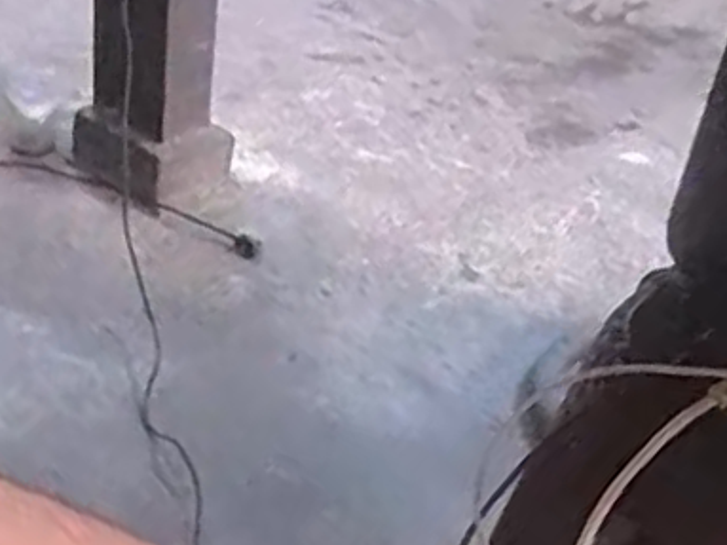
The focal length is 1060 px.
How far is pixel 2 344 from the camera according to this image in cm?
133.3

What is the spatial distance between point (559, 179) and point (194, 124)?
2.744ft

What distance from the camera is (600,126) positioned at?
2.481 meters

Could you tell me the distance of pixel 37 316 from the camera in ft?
4.532

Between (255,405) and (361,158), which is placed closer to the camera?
(255,405)

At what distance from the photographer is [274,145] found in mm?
2030

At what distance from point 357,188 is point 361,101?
499mm

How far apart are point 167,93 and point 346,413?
67.4 centimetres

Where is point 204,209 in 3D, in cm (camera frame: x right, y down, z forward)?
(-25.2, -9.9, 166.4)

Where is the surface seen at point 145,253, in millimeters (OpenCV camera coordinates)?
(-315, -27, 1516)

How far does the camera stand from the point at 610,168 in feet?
7.217

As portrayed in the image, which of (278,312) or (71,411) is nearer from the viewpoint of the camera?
(71,411)

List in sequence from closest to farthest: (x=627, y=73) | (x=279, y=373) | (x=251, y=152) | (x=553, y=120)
(x=279, y=373) < (x=251, y=152) < (x=553, y=120) < (x=627, y=73)

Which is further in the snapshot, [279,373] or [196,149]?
[196,149]

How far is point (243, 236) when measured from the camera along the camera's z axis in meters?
1.641

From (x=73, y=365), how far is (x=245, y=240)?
0.408 meters

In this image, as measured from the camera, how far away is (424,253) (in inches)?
67.05

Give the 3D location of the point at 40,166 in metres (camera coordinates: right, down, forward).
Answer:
(-0.530, -0.175, 1.716)

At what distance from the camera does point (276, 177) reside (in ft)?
6.200

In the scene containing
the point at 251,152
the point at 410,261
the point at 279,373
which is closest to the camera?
the point at 279,373

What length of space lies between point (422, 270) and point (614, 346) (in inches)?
39.24

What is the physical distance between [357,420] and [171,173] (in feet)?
1.904

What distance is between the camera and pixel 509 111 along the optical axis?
2.493 meters
